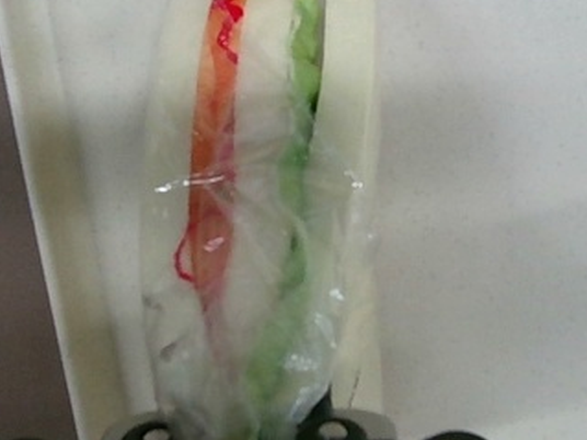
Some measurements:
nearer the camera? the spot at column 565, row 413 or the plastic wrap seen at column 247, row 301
the plastic wrap seen at column 247, row 301
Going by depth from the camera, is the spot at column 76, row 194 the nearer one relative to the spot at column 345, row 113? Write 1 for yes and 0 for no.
0
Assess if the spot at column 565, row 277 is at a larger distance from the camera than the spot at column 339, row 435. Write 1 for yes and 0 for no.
1
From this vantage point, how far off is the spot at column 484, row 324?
209 mm
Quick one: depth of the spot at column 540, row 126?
191 mm
